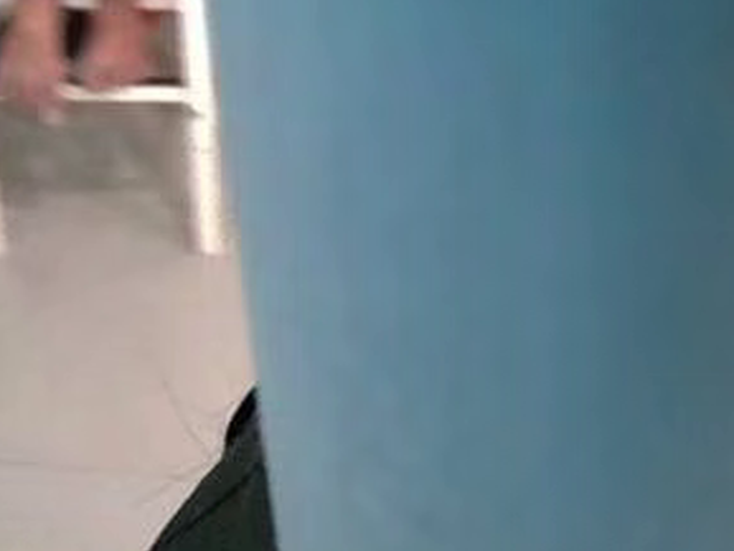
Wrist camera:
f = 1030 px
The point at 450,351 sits 50 millimetres from the camera.
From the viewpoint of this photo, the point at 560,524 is 52 millimetres away.
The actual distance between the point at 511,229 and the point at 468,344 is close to 7 millimetres.
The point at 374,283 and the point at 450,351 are 5 millimetres apart.
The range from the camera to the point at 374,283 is 50 millimetres.
